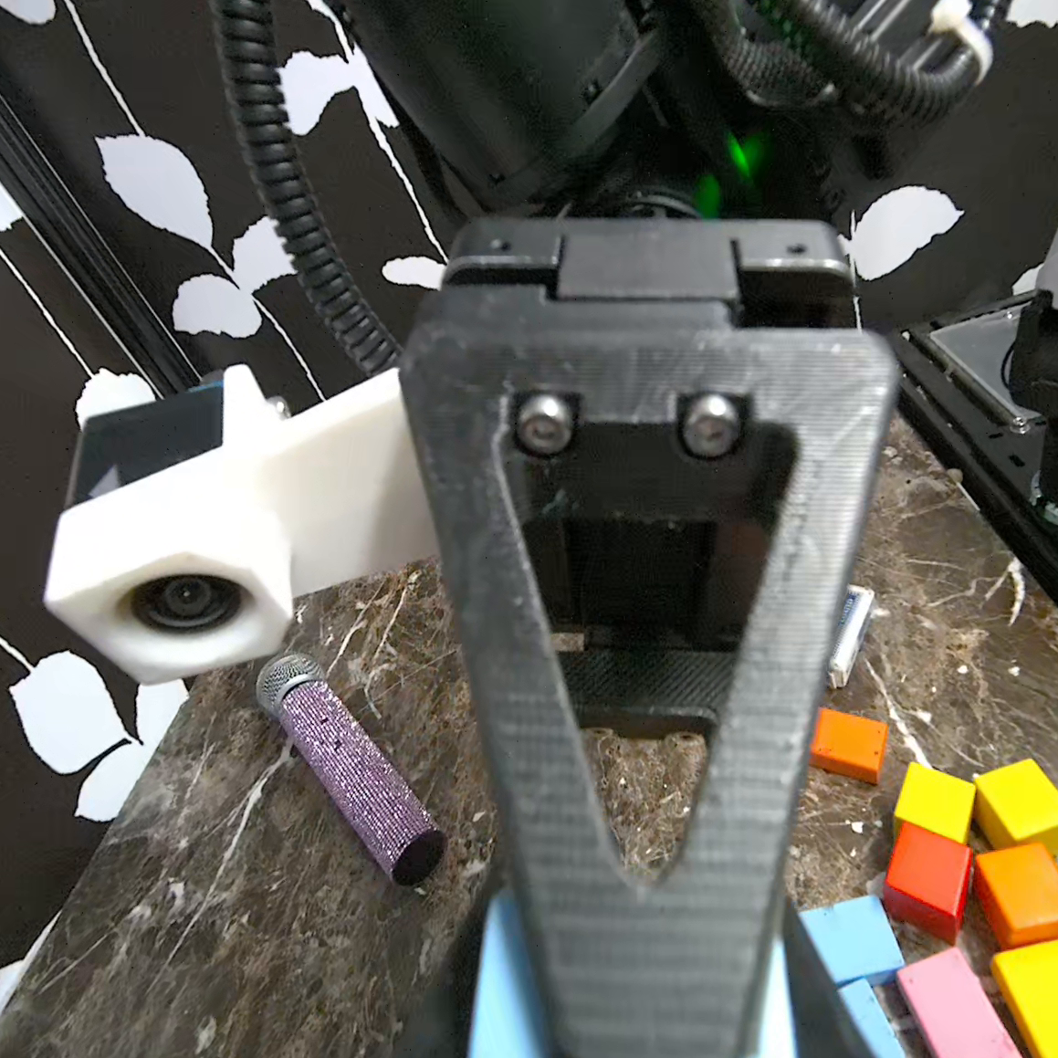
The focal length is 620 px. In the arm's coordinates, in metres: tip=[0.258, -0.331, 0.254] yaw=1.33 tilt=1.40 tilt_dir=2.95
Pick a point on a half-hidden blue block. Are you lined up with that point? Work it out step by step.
Half-hidden blue block: at (852, 963)
Where the gripper would land, going straight down: (615, 877)
Offset right in the picture ≈ 0.031 m
Offset up in the picture ≈ -0.018 m
Picture right, in the arm's axes = (cos(yaw), sin(yaw)) = (cos(1.33), sin(1.33)) = (0.238, 0.971)
Picture up, in the arm's axes = (-sin(yaw), cos(yaw)) = (-0.971, 0.238)
Move = offset right × picture right + offset up × picture up = 0.031 × (0.238, 0.971) + (-0.018) × (-0.971, 0.238) = (0.025, 0.026) m
Target = tip + move = (0.258, -0.331) + (0.025, 0.026) = (0.283, -0.305) m
Length of the move = √(0.025² + 0.026²) = 0.036 m
Lined up (within 0.02 m)? 0.036 ≥ 0.02, so no
